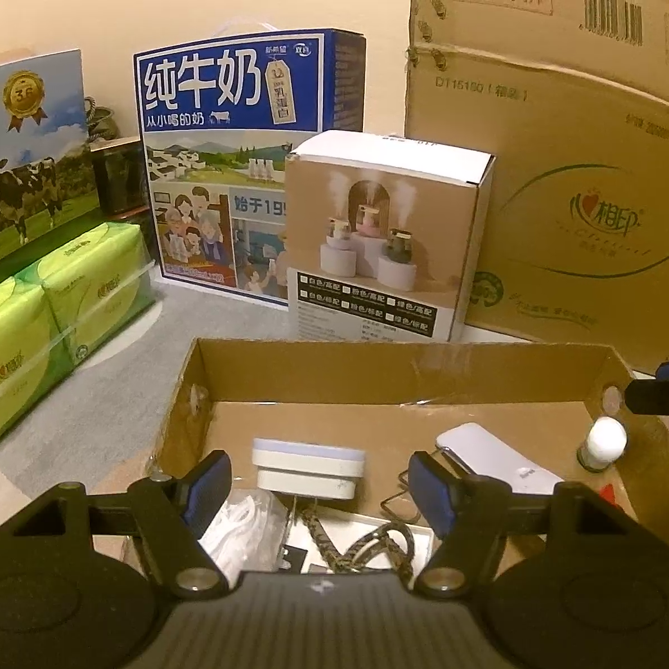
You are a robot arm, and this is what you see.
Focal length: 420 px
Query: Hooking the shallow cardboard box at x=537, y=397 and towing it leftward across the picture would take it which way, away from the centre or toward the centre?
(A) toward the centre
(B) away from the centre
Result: (A)
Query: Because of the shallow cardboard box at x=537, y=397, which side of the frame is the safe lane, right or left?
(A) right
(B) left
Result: (B)
